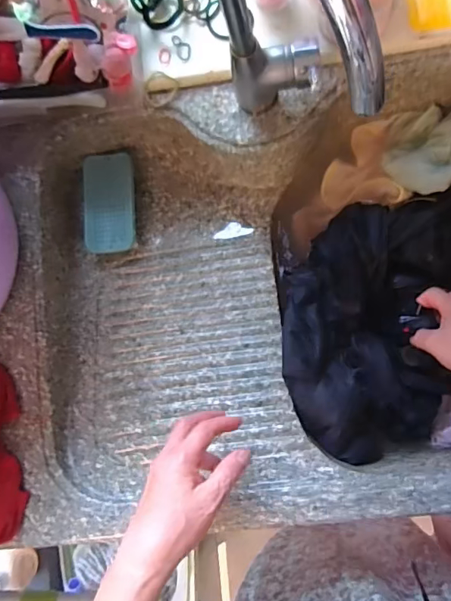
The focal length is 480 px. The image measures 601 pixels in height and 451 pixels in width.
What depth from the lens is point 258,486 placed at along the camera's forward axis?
0.544m

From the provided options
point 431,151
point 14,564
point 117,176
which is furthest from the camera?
point 14,564

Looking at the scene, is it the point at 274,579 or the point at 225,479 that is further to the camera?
the point at 274,579

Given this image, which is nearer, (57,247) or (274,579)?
(57,247)

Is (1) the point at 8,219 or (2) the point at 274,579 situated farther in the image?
(2) the point at 274,579

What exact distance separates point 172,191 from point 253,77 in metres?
0.226

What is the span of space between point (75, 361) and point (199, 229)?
238 millimetres

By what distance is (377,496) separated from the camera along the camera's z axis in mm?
509

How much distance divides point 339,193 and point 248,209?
0.135 metres

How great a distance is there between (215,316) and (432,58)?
1.345 ft

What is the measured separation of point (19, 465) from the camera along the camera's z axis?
0.588 metres

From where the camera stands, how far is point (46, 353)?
60.5 centimetres

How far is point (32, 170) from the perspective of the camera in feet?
2.042

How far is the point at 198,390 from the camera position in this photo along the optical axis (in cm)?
60.1

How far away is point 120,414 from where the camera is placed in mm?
611

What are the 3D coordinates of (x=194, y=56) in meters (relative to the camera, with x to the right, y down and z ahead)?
(-0.037, -0.300, 0.586)

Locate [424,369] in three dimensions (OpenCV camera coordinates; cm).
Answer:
(24.8, 8.6, 57.8)

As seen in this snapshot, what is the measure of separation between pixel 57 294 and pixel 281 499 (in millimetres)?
374

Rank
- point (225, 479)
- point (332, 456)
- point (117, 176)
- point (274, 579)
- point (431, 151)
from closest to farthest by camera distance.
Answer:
1. point (225, 479)
2. point (332, 456)
3. point (431, 151)
4. point (117, 176)
5. point (274, 579)

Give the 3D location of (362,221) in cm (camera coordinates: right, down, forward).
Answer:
(18.1, -10.4, 61.3)

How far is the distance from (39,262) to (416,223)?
476mm

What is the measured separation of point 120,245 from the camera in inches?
25.95

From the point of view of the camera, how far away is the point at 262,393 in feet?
1.902
